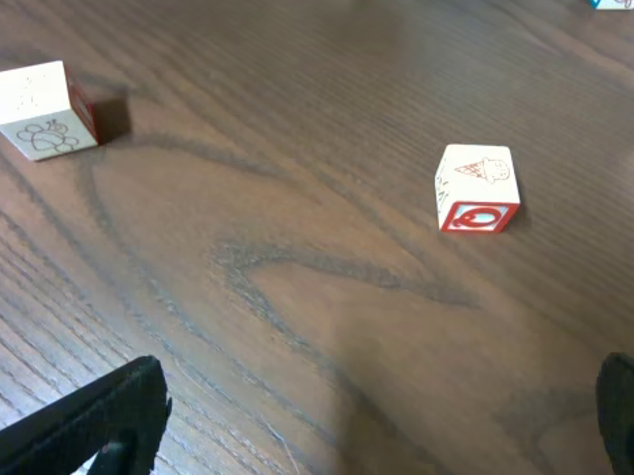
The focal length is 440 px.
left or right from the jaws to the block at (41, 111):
left
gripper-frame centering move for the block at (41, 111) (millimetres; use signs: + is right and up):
-145, 38
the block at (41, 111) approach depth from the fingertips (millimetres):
121
